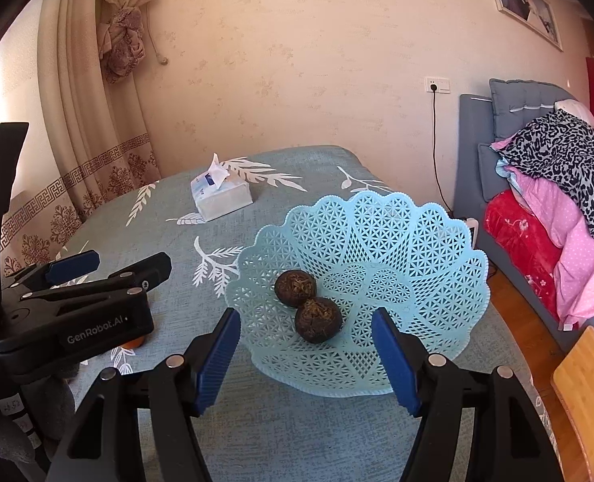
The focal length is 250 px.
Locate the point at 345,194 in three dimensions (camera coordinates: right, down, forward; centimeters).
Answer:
(7.9, -7.6, 39.1)

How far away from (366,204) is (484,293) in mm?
164

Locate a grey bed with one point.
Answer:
(507,119)

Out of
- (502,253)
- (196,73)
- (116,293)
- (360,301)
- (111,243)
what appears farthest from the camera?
(502,253)

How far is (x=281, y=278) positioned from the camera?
22.8cm

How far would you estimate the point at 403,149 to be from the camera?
47.43 inches

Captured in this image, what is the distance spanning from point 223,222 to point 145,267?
26.5 cm

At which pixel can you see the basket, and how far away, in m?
(427, 244), 0.220 m

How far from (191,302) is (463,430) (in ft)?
0.948

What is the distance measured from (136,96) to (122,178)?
0.475m

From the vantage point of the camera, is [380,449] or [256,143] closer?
[380,449]

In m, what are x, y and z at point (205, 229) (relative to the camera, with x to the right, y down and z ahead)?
(-0.145, -0.019, 0.374)

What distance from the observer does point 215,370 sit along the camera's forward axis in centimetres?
7.8

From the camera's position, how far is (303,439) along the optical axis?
13.0 centimetres

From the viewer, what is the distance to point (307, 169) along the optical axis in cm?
49.9

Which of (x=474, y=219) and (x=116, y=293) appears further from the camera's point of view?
(x=474, y=219)

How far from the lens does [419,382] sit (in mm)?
64

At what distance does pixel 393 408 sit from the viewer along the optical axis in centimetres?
13.5

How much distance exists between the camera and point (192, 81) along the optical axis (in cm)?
91.6
